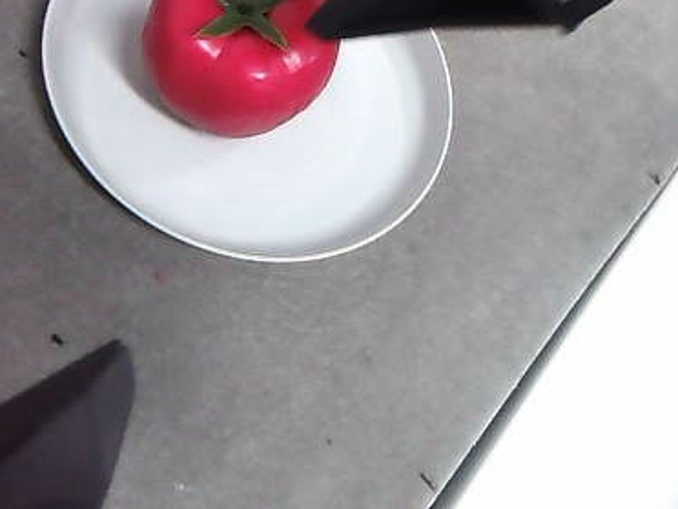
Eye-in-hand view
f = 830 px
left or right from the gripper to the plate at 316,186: Left
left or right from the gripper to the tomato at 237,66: Left
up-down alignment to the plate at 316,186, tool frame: 7.4 cm down
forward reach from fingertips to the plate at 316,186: 24.7 cm
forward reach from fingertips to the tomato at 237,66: 21.8 cm
